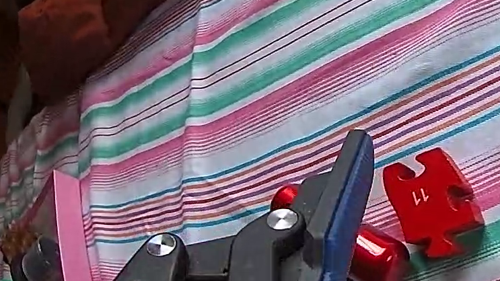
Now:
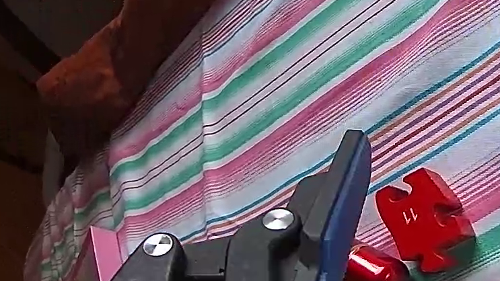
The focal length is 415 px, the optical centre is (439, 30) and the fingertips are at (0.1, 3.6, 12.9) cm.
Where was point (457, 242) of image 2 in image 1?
[467, 228]
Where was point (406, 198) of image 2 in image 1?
[416, 178]
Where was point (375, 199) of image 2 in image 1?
[382, 177]
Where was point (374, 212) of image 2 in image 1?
[380, 189]
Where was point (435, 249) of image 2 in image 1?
[443, 233]
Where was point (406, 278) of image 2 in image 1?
[406, 262]
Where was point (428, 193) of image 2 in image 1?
[442, 174]
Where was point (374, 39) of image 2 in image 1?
[393, 12]
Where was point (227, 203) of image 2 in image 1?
[208, 163]
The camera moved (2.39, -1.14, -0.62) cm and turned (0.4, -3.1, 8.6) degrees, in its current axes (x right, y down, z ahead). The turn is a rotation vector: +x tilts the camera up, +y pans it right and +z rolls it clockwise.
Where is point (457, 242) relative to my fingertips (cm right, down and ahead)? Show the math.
Same point in image 1: (467, 228)
Lens distortion: significant, but it mostly cancels in the depth
Corrected for the turn = (467, 228) rotated by (-0.4, 3.1, -8.6) degrees = (520, 225)
Parallax in x = 520 − 457 = 63 px
Pixels from centre = 520 − 439 = 81 px
Depth = (focal length × move right − pixels from centre × move ahead) ÷ parallax = (415 × 2.39 − 81 × (-0.62)) ÷ 63 = (991.85 − (-50.22)) ÷ 63 = 1042.07 ÷ 63 = 16.5 cm
Right of the camera ≈ 0.8 cm
Down from the camera ≈ 9.3 cm
Offset = (right, down, depth) − fingertips = (0.8, 9.3, 16.5) − (0.1, 3.6, 12.9) = (0.7, 5.7, 3.6) cm
Would the fingertips close on that exact spot? no
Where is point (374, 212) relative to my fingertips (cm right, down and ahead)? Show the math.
Same point in image 1: (380, 189)
Lens distortion: significant, but it mostly cancels in the depth
Corrected for the turn = (380, 189) rotated by (-0.4, 3.1, -8.6) degrees = (427, 197)
Parallax in x = 427 − 374 = 53 px
Pixels from centre = 427 − 439 = -12 px
Depth = (focal length × move right − pixels from centre × move ahead) ÷ parallax = (415 × 2.39 − (-12) × (-0.62)) ÷ 53 = (991.85 − 7.44) ÷ 53 = 984.41 ÷ 53 = 18.6 cm
Right of the camera ≈ -3.1 cm
Down from the camera ≈ 8.8 cm
Offset = (right, down, depth) − fingertips = (-3.1, 8.8, 18.6) − (0.1, 3.6, 12.9) = (-3.2, 5.2, 5.7) cm
Would the fingertips close on that exact spot? no
